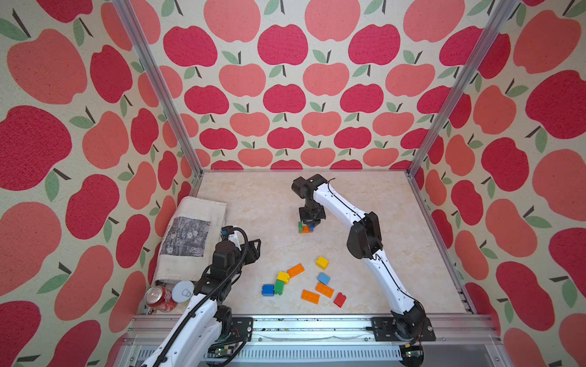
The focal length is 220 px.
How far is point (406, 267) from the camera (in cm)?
89.2
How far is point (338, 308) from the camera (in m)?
0.79
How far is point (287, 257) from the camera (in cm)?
92.4
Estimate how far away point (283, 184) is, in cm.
118.1
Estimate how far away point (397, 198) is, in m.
1.12
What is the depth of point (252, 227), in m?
1.03
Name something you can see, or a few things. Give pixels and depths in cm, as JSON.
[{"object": "orange lego plate", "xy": [321, 288], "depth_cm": 83.4}, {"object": "red soda can", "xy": [164, 298], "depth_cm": 73.0}, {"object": "orange lego plate", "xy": [297, 270], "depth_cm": 88.0}, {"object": "green lego brick", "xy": [279, 285], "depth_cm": 83.2}, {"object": "yellow lego brick", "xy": [284, 276], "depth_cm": 84.4}, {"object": "orange lego plate bottom", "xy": [311, 297], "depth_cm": 81.2}]
